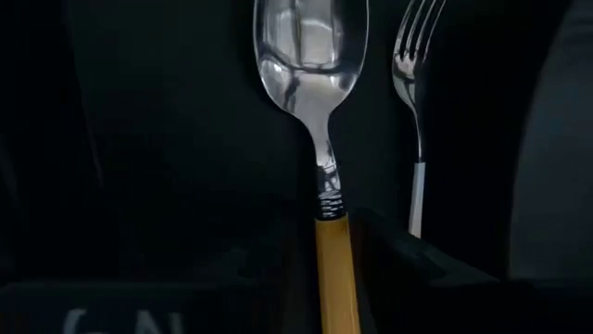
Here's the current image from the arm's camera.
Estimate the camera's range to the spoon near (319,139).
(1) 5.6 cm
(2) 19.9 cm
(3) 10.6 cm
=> 3
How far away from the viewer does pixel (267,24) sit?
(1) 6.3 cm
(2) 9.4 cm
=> 2
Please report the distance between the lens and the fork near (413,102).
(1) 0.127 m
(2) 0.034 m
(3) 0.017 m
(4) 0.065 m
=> 1
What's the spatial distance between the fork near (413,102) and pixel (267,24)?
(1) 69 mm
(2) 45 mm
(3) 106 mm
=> 1
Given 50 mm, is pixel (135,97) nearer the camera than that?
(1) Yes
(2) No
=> 2
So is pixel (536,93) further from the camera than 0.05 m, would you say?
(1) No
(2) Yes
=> 2
